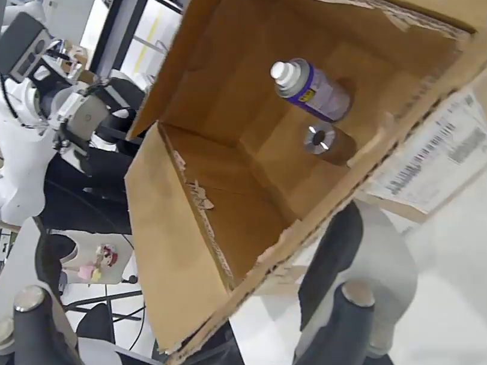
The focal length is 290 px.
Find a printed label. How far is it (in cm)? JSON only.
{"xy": [447, 147], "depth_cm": 19.8}
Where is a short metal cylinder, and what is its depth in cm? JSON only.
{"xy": [320, 139], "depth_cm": 32.4}
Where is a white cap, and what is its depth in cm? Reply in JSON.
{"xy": [281, 71], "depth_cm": 30.6}
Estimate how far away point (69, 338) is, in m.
0.08
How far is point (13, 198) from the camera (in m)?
0.60
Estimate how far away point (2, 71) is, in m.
0.30
